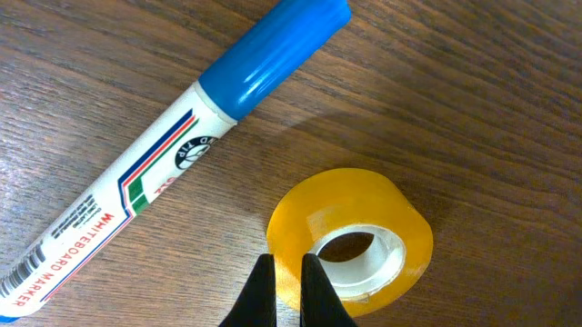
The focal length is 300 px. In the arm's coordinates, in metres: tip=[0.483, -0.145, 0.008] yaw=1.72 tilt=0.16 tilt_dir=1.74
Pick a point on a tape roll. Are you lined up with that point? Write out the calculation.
Tape roll: at (346, 201)
Going straight down, the gripper lands at: (288, 268)
Offset right in the image: about 0.019 m
Offset up in the image: about 0.022 m
Image right, in the arm's axes = (cos(yaw), sin(yaw)) = (cos(1.72), sin(1.72)) = (-0.149, 0.989)
Image up, in the arm's axes = (-sin(yaw), cos(yaw)) = (-0.989, -0.149)
Move = offset right * image right + offset up * image up = 0.019 * (-0.149, 0.989) + 0.022 * (-0.989, -0.149) = (-0.025, 0.016) m
New position = tip + move = (0.483, -0.145) + (-0.025, 0.016) = (0.458, -0.129) m
Distance to move = sqrt((-0.025)^2 + 0.016^2) = 0.030 m
Lined up (within 0.02 m)? 0.030 >= 0.02, so no
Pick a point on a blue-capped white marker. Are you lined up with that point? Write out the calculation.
Blue-capped white marker: at (302, 22)
Going straight down, the gripper lands at: (288, 268)
Offset right in the image: about 0.004 m
Offset up in the image: about 0.071 m
Image right, in the arm's axes = (cos(yaw), sin(yaw)) = (cos(1.72), sin(1.72)) = (-0.149, 0.989)
Image up, in the arm's axes = (-sin(yaw), cos(yaw)) = (-0.989, -0.149)
Move = offset right * image right + offset up * image up = 0.004 * (-0.149, 0.989) + 0.071 * (-0.989, -0.149) = (-0.071, -0.007) m
New position = tip + move = (0.483, -0.145) + (-0.071, -0.007) = (0.412, -0.152) m
Distance to move = sqrt((-0.071)^2 + (-0.007)^2) = 0.071 m
Lined up (within 0.02 m)? 0.071 >= 0.02, so no
